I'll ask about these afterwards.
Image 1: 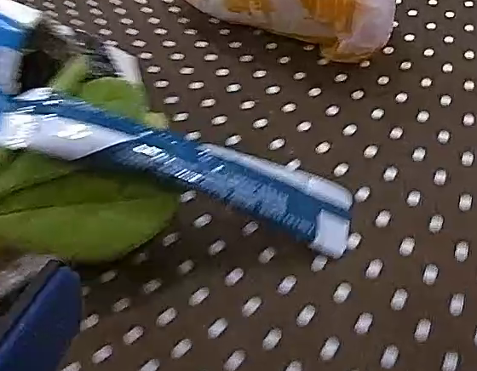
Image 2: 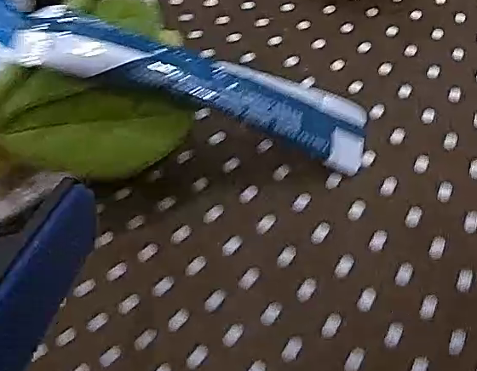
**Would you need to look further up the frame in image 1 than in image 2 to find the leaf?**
no

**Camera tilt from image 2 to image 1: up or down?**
up

